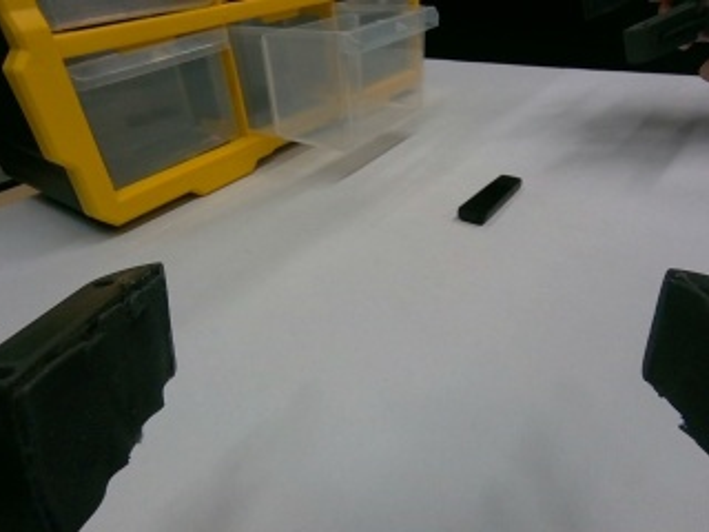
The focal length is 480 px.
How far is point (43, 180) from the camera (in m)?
0.332
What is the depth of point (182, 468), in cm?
17.1
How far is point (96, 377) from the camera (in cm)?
6.9
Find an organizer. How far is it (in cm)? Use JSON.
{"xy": [165, 96], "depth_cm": 32.4}
